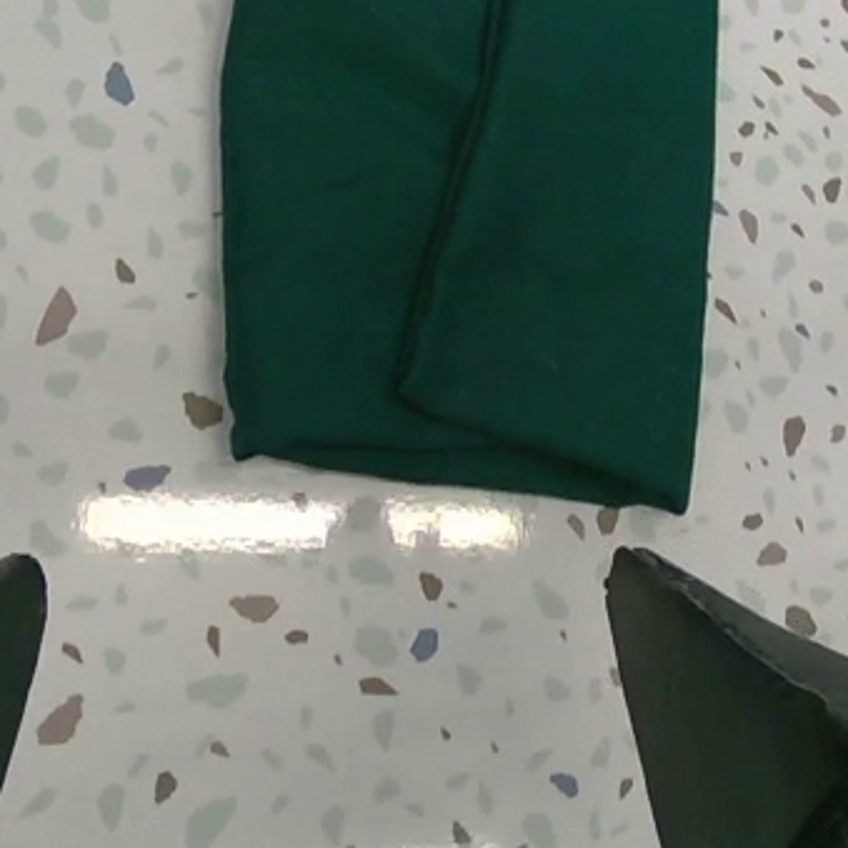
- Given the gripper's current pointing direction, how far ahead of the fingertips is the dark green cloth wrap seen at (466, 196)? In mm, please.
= 296
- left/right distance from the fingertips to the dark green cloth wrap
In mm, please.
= 50 to the right
